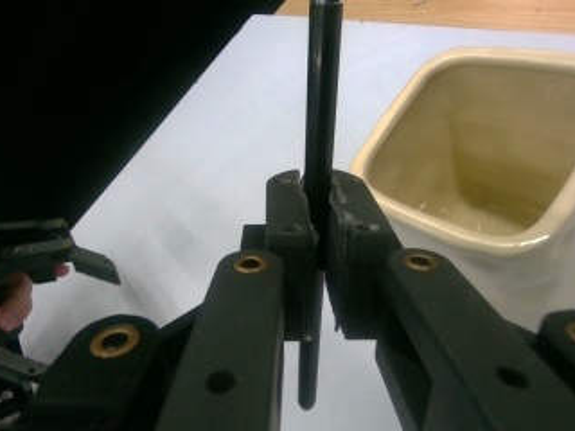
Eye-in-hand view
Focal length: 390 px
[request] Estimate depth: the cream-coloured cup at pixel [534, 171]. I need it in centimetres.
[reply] 19.2 centimetres.
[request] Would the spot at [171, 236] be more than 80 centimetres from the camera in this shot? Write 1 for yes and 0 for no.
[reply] 0
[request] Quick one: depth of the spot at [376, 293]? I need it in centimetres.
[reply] 8.3 centimetres.
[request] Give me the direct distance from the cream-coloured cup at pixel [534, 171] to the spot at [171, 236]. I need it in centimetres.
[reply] 30.7 centimetres.
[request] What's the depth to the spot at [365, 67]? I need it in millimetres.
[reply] 359 millimetres.
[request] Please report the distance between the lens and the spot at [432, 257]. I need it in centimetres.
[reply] 7.8 centimetres.
